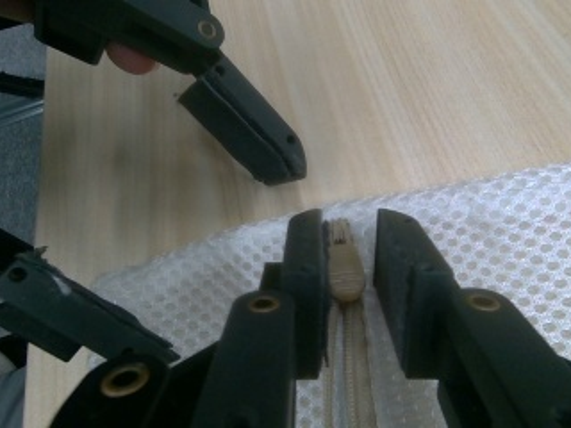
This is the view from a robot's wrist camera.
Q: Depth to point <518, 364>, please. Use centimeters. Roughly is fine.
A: around 5 cm
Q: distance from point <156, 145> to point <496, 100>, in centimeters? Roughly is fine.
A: around 13 cm
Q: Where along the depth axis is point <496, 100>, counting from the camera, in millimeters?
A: around 127 mm
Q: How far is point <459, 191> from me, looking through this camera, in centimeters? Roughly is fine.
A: around 12 cm
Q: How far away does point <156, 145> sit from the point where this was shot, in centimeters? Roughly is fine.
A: around 16 cm
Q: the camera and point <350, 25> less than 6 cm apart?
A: no
